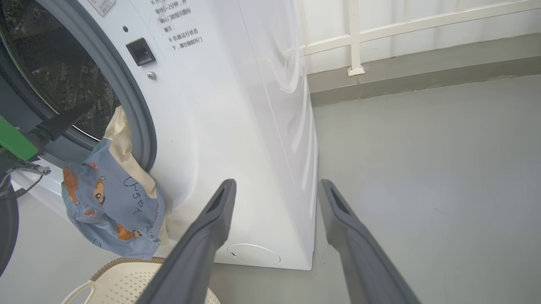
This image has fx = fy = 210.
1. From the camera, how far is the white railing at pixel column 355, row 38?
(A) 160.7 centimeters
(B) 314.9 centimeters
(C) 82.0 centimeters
(C) 82.0 centimeters
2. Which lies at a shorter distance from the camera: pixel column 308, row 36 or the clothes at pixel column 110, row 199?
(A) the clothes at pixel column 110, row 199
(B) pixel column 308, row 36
(A) the clothes at pixel column 110, row 199
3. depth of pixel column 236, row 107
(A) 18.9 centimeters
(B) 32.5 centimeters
(A) 18.9 centimeters
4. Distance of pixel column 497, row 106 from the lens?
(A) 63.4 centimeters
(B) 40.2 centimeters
(A) 63.4 centimeters
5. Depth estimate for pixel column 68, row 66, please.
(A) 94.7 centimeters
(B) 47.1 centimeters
(B) 47.1 centimeters
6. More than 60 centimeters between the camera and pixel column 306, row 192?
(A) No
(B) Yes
(A) No
